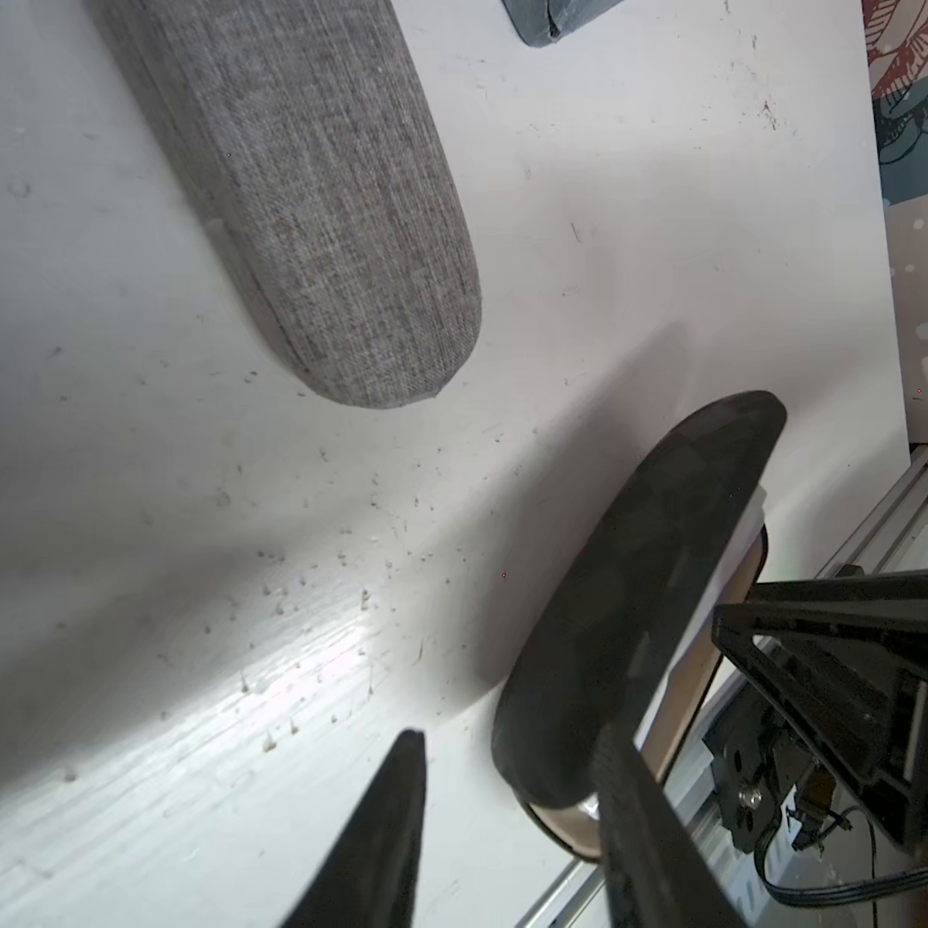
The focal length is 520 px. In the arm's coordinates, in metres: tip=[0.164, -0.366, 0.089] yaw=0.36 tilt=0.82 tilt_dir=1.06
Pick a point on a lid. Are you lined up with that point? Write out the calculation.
Lid: pixel (639, 578)
Spot straight below the gripper: (345, 641)
Error right in the picture ≈ 0.072 m
Error up in the picture ≈ 0.017 m
Picture right, in the arm's axes = (cos(yaw), sin(yaw)) = (cos(0.36), sin(0.36)) = (0.936, 0.352)
Picture up, in the arm's axes = (-sin(yaw), cos(yaw)) = (-0.352, 0.936)
Move = error right × picture right + error up × picture up = 0.072 × (0.936, 0.352) + 0.017 × (-0.352, 0.936) = (0.061, 0.041) m
New position = tip + move = (0.164, -0.366) + (0.061, 0.041) = (0.225, -0.325) m
Distance to move = √(0.061² + 0.041²) = 0.073 m
Lined up (within 0.02 m)? 0.073 ≥ 0.02, so no
